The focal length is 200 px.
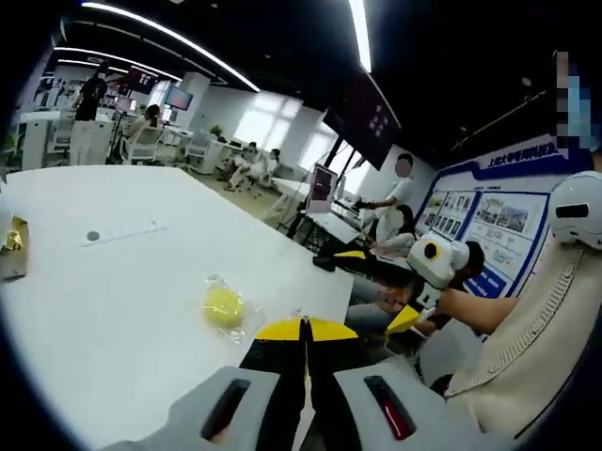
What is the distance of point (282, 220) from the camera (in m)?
3.47

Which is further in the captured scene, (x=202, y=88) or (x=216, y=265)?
(x=202, y=88)

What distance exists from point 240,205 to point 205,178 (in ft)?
4.21

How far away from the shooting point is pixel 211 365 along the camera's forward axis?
0.766 feet

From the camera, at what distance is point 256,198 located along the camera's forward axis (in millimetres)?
4054

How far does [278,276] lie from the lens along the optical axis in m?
0.57

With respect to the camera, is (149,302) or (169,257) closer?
(149,302)

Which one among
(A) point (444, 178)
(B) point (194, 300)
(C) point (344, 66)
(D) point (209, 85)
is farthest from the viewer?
(D) point (209, 85)

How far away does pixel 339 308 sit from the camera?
55.3 cm

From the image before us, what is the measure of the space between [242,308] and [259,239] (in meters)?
0.40

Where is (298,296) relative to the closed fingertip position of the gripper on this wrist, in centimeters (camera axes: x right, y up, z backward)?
(-1.5, -14.6, -40.3)

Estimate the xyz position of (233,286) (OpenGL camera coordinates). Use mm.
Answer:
(-171, -145, -442)

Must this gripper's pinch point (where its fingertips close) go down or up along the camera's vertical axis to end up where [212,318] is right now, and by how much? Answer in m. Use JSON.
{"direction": "down", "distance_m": 0.122}

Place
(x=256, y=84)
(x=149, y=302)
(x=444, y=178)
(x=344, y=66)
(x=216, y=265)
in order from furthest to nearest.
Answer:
(x=256, y=84) > (x=444, y=178) > (x=344, y=66) > (x=216, y=265) > (x=149, y=302)

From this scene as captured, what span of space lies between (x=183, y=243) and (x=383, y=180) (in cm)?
474.1

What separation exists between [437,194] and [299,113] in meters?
3.99

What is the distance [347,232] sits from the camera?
1.03m

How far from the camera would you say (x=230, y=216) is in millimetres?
794

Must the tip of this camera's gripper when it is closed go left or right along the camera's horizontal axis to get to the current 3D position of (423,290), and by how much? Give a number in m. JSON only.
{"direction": "right", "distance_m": 0.163}

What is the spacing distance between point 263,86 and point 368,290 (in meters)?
5.93

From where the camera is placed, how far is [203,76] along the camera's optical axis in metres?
4.58

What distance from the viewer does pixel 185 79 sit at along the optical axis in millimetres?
4315

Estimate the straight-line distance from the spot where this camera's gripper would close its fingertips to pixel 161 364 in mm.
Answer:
270

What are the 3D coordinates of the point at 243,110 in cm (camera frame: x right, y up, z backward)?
(-184.2, 343.7, -504.0)

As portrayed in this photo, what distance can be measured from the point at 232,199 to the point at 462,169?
160.89 inches

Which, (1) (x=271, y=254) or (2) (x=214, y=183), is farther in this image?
(2) (x=214, y=183)

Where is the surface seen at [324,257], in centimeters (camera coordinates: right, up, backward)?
(8.2, -13.2, -80.3)
